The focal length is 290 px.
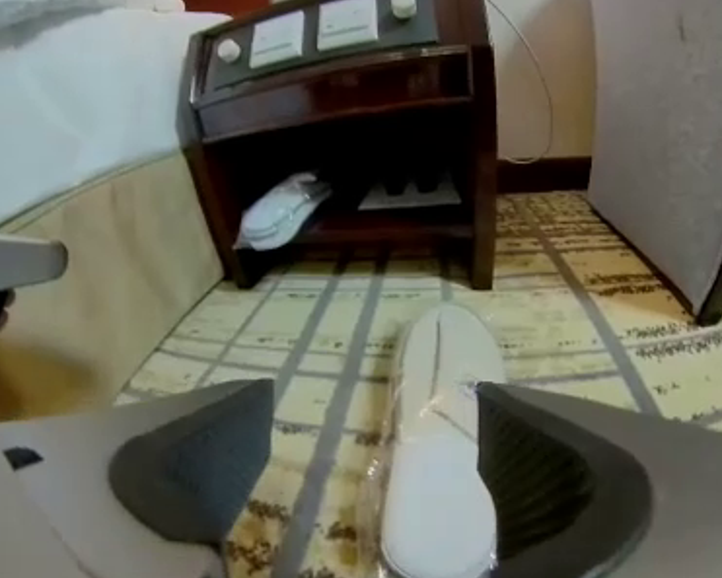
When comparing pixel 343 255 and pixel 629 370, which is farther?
pixel 343 255

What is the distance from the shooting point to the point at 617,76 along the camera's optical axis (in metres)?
0.385

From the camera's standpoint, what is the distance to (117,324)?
0.373m

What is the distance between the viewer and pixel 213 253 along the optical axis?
0.571 m

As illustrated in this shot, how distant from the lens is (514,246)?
56.9cm

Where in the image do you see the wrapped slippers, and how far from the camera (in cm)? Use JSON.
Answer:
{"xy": [442, 452], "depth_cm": 22.7}

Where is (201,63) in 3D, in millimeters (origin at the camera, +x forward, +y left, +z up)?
(386, 289, 381)

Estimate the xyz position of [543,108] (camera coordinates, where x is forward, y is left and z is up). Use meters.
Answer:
(0.670, -0.546, 0.520)

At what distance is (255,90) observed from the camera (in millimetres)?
368

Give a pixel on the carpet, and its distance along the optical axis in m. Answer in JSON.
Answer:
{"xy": [629, 327], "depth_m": 0.330}

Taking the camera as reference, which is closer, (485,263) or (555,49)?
(485,263)

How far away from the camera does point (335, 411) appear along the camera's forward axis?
33.6 centimetres

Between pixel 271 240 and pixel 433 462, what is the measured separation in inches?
14.79

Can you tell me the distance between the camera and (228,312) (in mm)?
537

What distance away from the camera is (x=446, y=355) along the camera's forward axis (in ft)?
1.002

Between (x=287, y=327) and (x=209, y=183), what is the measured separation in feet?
0.953

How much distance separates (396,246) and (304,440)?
1.430 feet

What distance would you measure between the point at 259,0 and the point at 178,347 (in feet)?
3.238

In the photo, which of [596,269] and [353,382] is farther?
[596,269]
